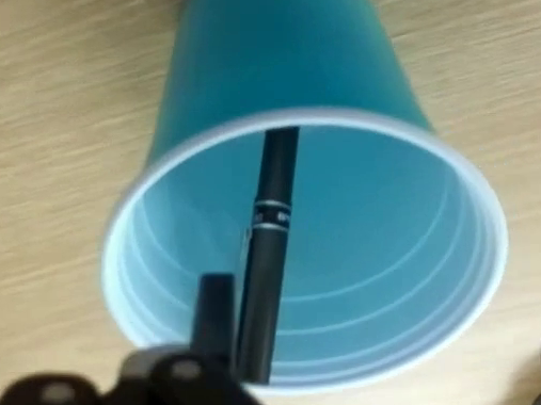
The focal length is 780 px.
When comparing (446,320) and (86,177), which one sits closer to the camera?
(446,320)

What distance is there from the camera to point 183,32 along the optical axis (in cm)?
23.5

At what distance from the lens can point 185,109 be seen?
18.0 centimetres

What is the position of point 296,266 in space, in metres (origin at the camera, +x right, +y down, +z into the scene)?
(0.008, 0.020, 0.240)

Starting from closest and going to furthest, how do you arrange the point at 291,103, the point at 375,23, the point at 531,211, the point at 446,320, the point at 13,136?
the point at 291,103, the point at 446,320, the point at 375,23, the point at 13,136, the point at 531,211

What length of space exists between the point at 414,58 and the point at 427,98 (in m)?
0.02

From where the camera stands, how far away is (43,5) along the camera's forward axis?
10.32 inches

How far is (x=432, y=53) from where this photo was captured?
288mm

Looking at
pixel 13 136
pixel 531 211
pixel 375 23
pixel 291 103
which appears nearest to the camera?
pixel 291 103

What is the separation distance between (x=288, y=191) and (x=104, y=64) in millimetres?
96

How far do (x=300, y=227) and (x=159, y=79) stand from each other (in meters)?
0.08

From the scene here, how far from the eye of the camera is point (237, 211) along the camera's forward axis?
0.24 meters

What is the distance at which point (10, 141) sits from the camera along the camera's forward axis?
29.9 cm

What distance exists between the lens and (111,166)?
1.024 feet

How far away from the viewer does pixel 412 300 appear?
0.22m

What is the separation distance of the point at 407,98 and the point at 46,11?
0.14 metres

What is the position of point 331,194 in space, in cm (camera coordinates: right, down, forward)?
(2.0, -0.2, 25.4)

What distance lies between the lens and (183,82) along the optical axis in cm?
19.8

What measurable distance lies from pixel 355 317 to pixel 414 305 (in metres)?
0.02

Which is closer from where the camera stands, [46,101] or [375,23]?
[375,23]

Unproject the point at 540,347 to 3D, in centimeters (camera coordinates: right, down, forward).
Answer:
(14.2, 7.7, 41.5)

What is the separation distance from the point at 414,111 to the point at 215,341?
7.7cm

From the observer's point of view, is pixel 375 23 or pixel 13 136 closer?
pixel 375 23
